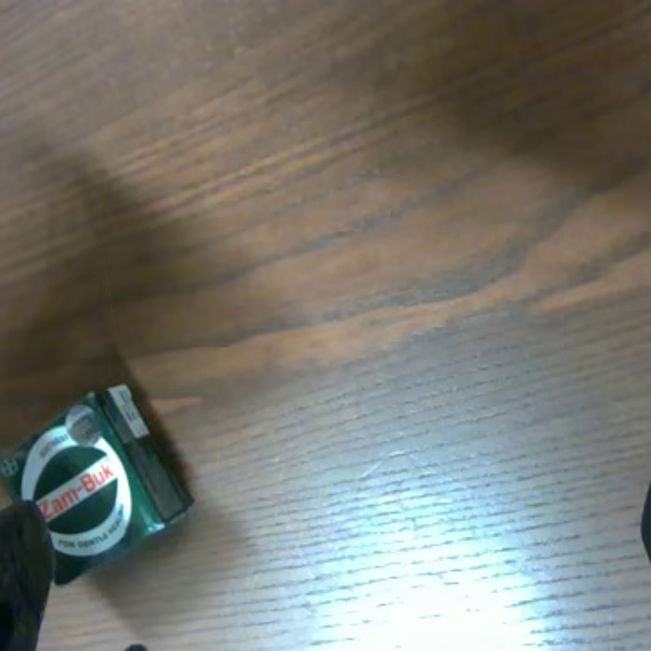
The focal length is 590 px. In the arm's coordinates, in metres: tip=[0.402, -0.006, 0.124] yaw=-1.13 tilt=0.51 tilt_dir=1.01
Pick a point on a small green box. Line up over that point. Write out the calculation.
Small green box: at (89, 469)
Going straight down, the gripper lands at: (431, 413)
Offset right in the picture ≈ -0.137 m
Offset up in the picture ≈ -0.027 m
Picture right, in the arm's axes = (cos(yaw), sin(yaw)) = (cos(-1.13), sin(-1.13)) = (0.427, -0.904)
Picture up, in the arm's axes = (-sin(yaw), cos(yaw)) = (0.904, 0.427)
Move = offset right × picture right + offset up × picture up = -0.137 × (0.427, -0.904) + (-0.027) × (0.904, 0.427) = (-0.083, 0.112) m
Target = tip + move = (0.402, -0.006) + (-0.083, 0.112) = (0.319, 0.106) m
Distance to move = √((-0.083)² + 0.112²) = 0.139 m
Lined up to begin with (within 0.02 m)? 0.139 ≥ 0.02, so no
